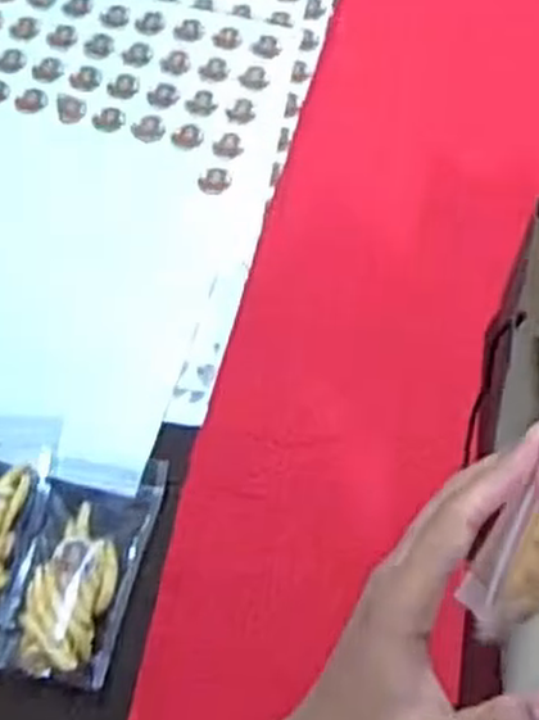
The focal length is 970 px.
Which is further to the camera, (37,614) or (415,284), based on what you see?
(415,284)

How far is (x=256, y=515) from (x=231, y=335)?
14.6cm

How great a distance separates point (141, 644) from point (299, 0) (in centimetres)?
62.5

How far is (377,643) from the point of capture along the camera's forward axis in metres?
0.343

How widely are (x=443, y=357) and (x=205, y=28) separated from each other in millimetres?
403

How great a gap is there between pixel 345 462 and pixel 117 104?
40.1cm

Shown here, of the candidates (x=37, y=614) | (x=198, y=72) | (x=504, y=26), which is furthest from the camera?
(x=198, y=72)

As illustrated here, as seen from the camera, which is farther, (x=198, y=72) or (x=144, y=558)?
(x=198, y=72)

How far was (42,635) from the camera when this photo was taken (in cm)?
68.6

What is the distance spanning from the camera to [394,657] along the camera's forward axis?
33.9 cm

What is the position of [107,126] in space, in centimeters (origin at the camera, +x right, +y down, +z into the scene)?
(-15.2, -21.9, 90.7)

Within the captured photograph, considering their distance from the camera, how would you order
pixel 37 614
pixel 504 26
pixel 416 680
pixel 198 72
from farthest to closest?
pixel 198 72, pixel 504 26, pixel 37 614, pixel 416 680

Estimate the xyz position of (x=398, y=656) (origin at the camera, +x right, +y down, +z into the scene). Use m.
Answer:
(0.045, 0.102, 0.339)

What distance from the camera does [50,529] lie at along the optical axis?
738mm

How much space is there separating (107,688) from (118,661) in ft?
0.062

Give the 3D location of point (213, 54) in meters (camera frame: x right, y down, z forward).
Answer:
(-0.054, -0.295, 0.932)

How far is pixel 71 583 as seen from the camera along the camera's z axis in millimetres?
709

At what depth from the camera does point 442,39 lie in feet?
2.602

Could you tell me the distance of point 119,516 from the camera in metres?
0.748

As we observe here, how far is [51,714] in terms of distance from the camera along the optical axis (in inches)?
29.14

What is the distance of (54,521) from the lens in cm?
74.1

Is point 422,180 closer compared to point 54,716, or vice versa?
point 54,716

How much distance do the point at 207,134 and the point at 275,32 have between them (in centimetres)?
13.9
